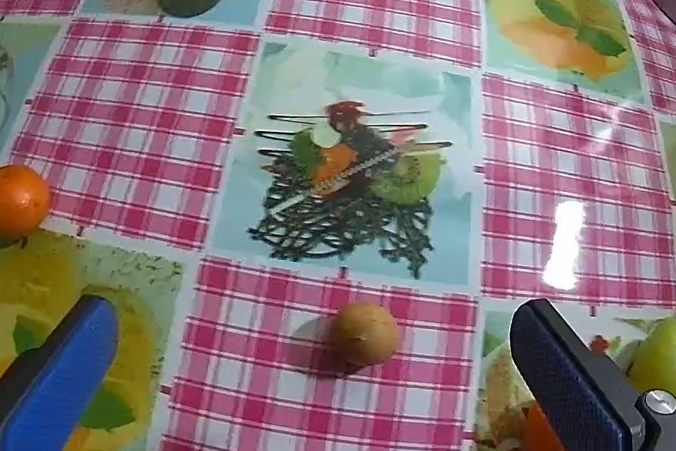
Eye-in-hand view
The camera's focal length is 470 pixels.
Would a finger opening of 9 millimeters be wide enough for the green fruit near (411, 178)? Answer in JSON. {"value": false}
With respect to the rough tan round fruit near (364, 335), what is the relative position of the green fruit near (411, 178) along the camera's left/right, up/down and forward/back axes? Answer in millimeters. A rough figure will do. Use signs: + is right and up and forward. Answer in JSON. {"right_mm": 27, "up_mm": 56, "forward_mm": 53}
